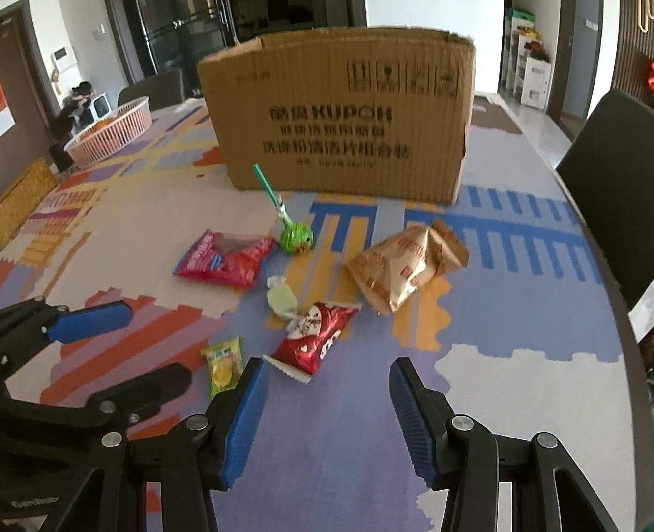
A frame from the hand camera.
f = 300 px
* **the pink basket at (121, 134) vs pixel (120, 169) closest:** pixel (120, 169)
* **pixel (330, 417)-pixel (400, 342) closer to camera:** pixel (330, 417)
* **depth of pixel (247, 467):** 14cm
